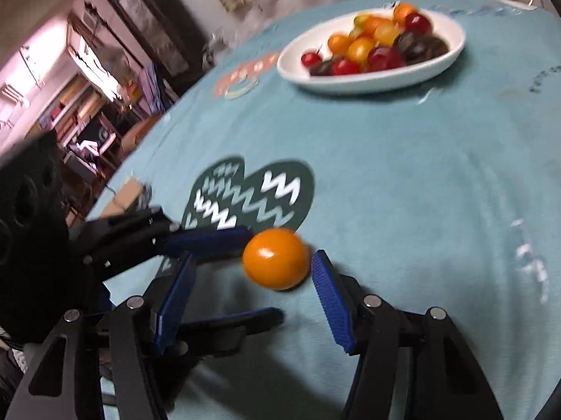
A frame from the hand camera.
Prompt: Is the big mandarin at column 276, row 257 wider than what fits between fingers that open to 2 centimetres?
Response: Yes

Prompt: In the wrist camera image, does the big mandarin need to be moved right or left to be at the plate at column 403, row 76?
Response: right

Prompt: To be placed on the big mandarin, does the plate at column 403, row 76 have to go down or up in the frame?
Response: down

